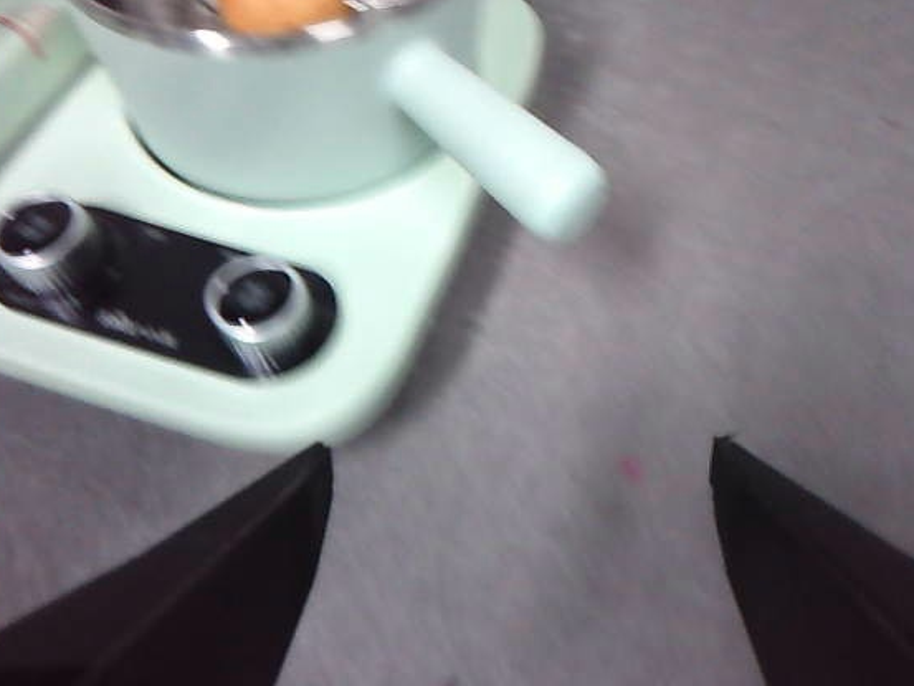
<question>Determine the physical width of the pot handle. Give it in m.</question>
<answer>0.028</answer>
